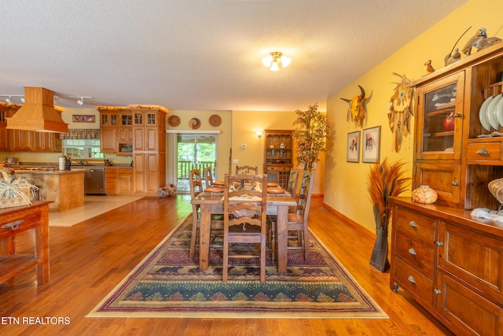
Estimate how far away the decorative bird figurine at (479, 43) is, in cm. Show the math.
Edges: (464, 55), (500, 38)
Actual size ≈ 28.5 cm
Size in pixels = √((500 − 464)² + (55 − 38)²) = 40 px
Focal length ≈ 230 px
Depth = focal length × actual size ÷ size in pixels = 230 × 28.5 ÷ 40 = 163.9 cm
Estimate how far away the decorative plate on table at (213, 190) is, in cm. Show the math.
Edges: (204, 189), (224, 189)
Actual size ≈ 24.5 cm
Size in pixels = 224 − 204 = 20 px
Depth = focal length × actual size ÷ size in pixels = 230 × 24.5 ÷ 20 = 281.8 cm
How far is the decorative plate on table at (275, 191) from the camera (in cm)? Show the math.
Edges: (266, 190), (285, 190)
Actual size ≈ 23.2 cm
Size in pixels = 285 − 266 = 19 px
Depth = focal length × actual size ÷ size in pixels = 230 × 23.2 ÷ 19 = 280.8 cm
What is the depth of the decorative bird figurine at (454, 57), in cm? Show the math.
Edges: (459, 50), (445, 65)
Actual size ≈ 16.3 cm
Size in pixels = √((459 − 445)² + (65 − 50)²) = 21 px
Depth = focal length × actual size ÷ size in pixels = 230 × 16.3 ÷ 21 = 178.5 cm
